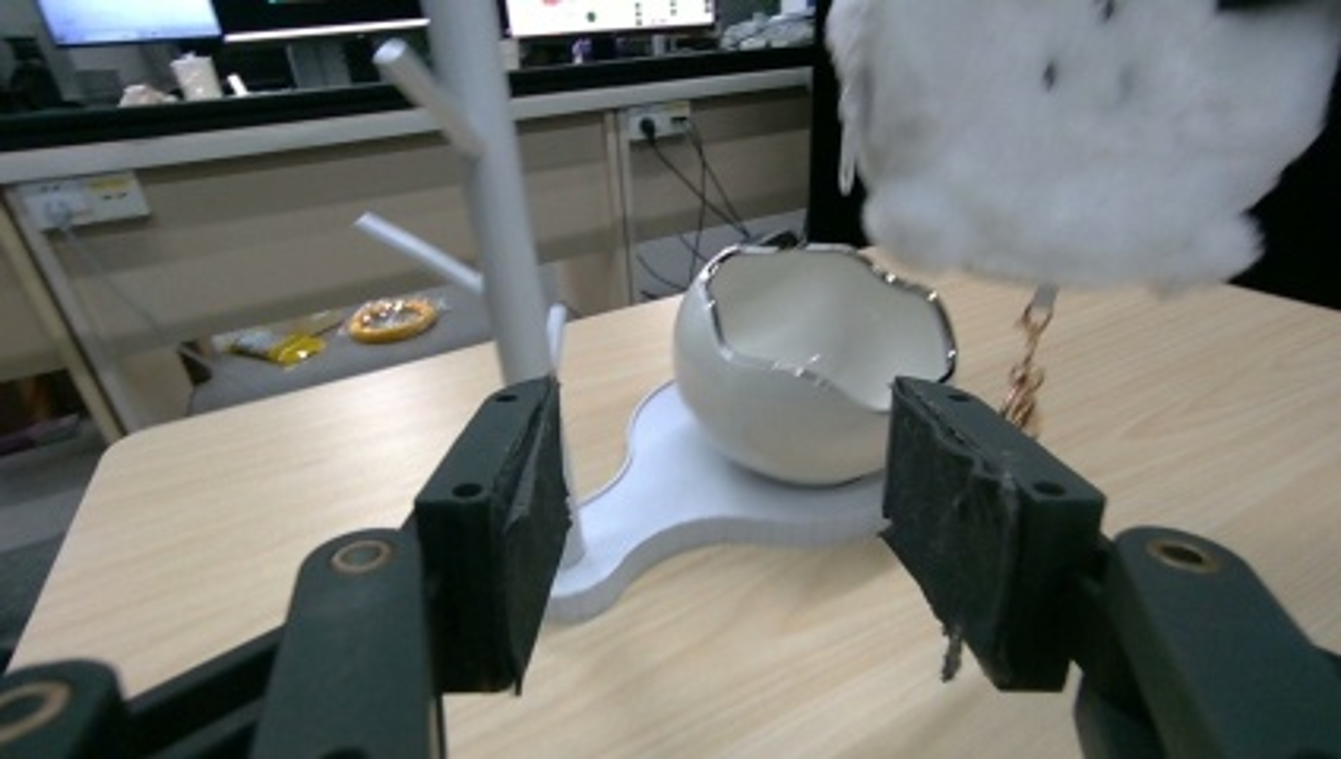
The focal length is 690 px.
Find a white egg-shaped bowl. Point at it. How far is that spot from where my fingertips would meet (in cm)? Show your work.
Where the fingertips would meet: pixel (728, 425), depth ≈ 11.4 cm
White egg-shaped bowl: pixel (801, 324), depth ≈ 37.1 cm
Forward = object depth - fingertip depth = 37.1 - 11.4 = 25.7 cm
Right of the fingertips ≈ 6.1 cm
Down from the fingertips ≈ -3.8 cm
Total distance = sqrt(forward^2 + right^2 + down^2) = sqrt(25.7^2 + 6.1^2 + (-3.8)^2) = 26.7 cm
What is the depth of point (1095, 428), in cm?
38.7
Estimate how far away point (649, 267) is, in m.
2.080
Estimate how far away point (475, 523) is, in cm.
7.0
